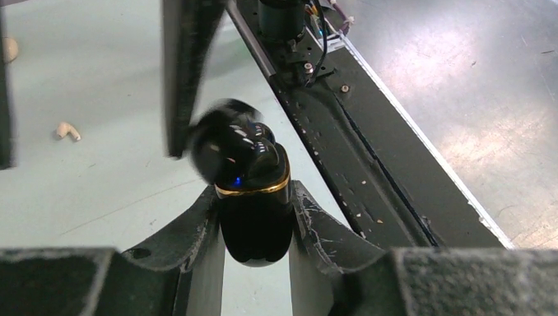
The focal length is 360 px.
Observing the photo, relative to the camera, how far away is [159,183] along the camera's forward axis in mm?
383

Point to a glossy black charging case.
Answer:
(254, 221)

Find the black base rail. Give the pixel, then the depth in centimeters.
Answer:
(356, 152), 40.4 centimeters

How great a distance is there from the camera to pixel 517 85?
46.0 cm

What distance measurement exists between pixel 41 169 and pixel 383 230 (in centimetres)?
38.0

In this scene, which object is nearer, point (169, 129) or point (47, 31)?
point (169, 129)

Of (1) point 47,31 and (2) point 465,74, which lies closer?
(2) point 465,74

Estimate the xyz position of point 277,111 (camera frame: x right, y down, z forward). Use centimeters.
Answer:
(-0.2, -5.8, 43.7)

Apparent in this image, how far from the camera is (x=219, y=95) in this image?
44.8 centimetres

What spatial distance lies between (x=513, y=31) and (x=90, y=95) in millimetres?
596

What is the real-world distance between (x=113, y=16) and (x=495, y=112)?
0.553 m

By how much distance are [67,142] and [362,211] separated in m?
0.346

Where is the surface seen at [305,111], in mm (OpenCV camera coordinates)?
(32, -57, 434)

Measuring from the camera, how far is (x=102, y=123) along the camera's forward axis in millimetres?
423

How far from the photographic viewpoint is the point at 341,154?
0.404m

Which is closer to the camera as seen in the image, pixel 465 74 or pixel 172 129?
pixel 172 129

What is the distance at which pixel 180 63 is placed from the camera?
98 millimetres

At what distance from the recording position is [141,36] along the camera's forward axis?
50.3cm

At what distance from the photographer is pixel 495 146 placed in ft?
1.350
